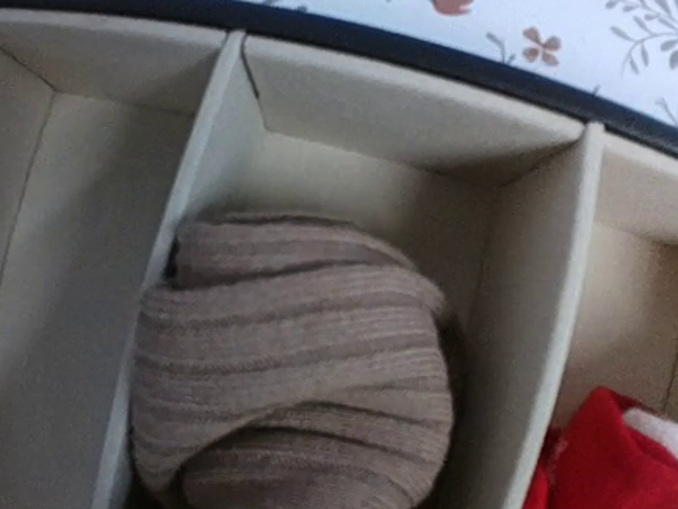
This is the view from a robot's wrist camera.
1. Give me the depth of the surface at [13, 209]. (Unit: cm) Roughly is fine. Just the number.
12
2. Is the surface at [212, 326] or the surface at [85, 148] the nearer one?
surface at [212, 326]
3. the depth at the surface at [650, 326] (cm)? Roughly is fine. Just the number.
12
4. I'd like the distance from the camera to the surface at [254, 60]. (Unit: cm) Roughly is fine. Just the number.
8
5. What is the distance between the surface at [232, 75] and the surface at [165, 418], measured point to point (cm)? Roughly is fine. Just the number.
5
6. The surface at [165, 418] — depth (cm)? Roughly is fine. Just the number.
7
